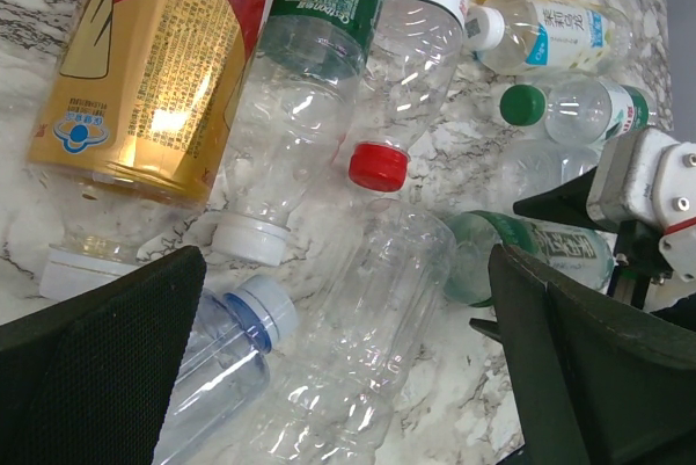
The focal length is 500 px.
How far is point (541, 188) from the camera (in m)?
0.428
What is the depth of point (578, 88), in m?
0.425
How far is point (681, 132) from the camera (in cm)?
76.5
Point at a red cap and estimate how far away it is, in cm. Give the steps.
Pixel: (376, 169)
Edges: (350, 162), (405, 173)
Size in pixels = √((405 - 350)² + (173 - 162)²) = 56 px
Real size ≈ 3.1 cm
Distance = focal length × real size / size in pixels = 500 × 3.1 / 56 = 27.7 cm
